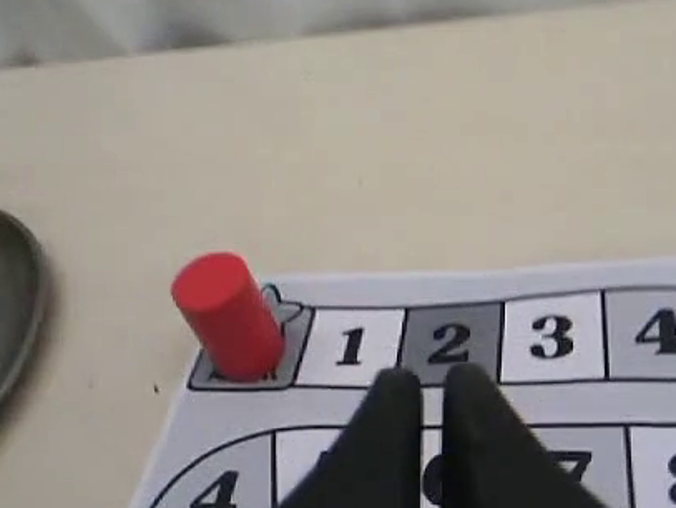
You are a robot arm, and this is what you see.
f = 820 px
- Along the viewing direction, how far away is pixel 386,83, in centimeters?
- I'd say 53.0 centimeters.
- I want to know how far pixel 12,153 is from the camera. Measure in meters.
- It's 0.581 meters away.
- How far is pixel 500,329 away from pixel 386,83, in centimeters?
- I get 22.5 centimeters.
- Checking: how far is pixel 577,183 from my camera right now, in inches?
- Maybe 16.4 inches.
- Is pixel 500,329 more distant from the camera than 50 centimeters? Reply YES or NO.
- NO
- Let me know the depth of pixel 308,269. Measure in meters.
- Around 0.423 meters.
